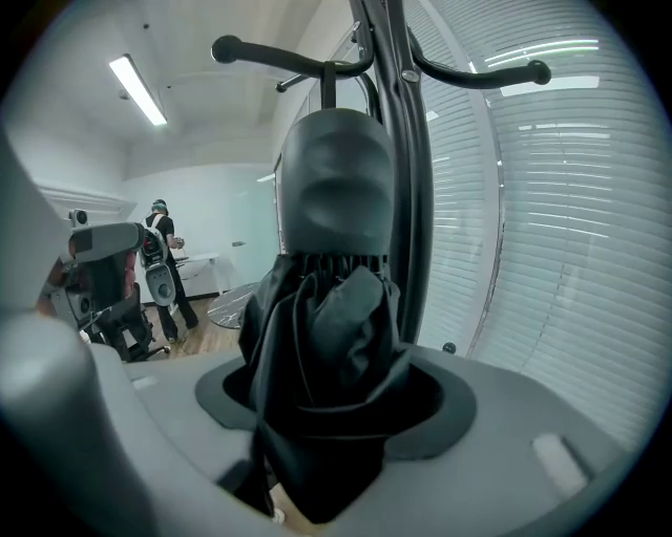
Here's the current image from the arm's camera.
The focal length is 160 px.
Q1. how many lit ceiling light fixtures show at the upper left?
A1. There is one lit fixture at the upper left.

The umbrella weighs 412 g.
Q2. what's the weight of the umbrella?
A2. The umbrella weighs 412 g.

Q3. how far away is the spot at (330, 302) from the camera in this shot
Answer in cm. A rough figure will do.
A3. Its depth is about 7 cm.

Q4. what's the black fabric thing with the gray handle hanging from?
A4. a hook on a dark stand

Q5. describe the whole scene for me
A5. Fisheye view of a bright white room, with a folded black umbrella hanging by its strap from a dark rack in the center. White blinds cover the right side. On the left there's a gray and black machine, with a person in dark clothes standing farther back near a white table.

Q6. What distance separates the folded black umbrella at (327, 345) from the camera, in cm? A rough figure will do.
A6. It's 7 cm away.

